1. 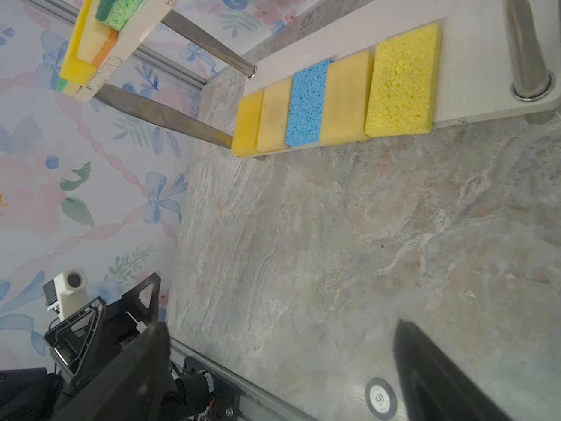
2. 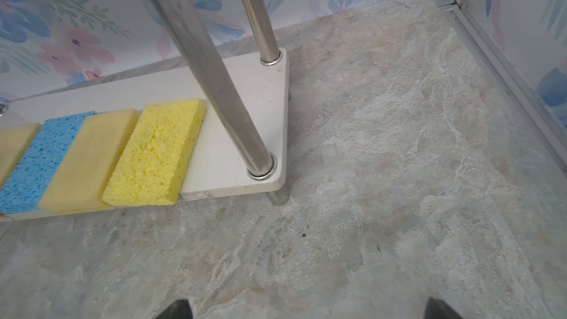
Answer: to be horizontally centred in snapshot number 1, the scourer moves left.
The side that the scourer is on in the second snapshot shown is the left.
